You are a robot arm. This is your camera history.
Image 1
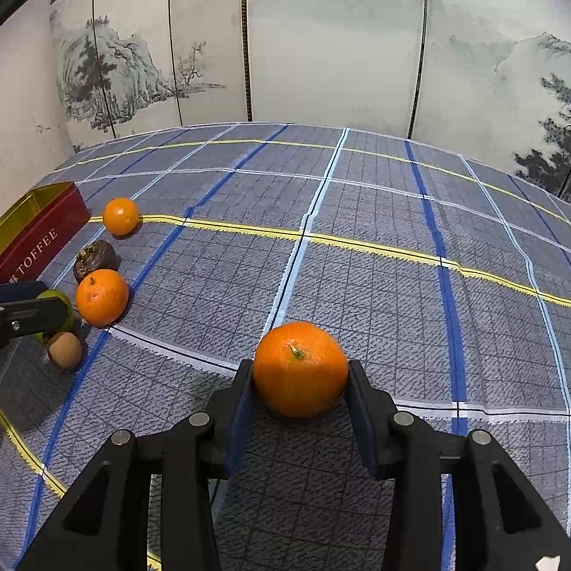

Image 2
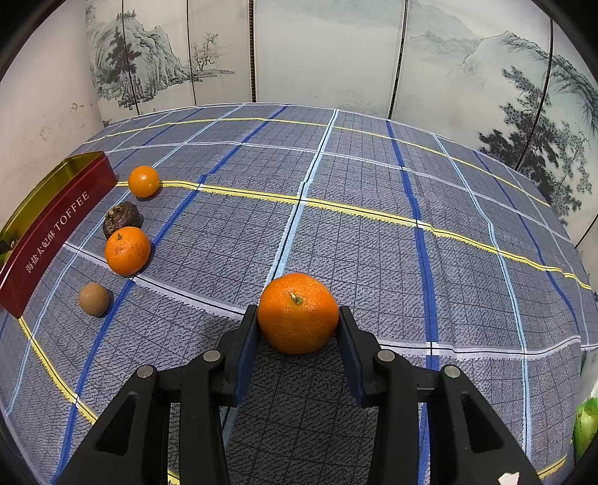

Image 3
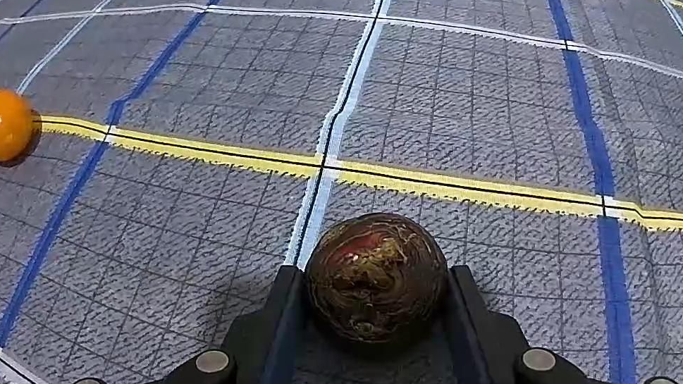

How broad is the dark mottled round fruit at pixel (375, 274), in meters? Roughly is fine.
Just about 0.04m.
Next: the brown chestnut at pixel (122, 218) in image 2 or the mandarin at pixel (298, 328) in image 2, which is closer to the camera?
The mandarin is in front.
